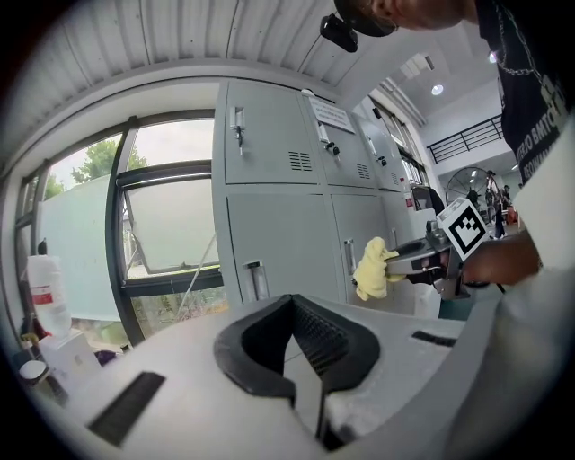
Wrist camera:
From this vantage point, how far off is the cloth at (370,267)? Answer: 19.7 centimetres
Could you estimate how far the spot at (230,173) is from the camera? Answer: 29.4 centimetres
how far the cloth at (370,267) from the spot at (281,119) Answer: 47.9 centimetres
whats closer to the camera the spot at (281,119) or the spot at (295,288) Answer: The spot at (295,288)
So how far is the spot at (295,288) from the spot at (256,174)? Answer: 29.6 centimetres
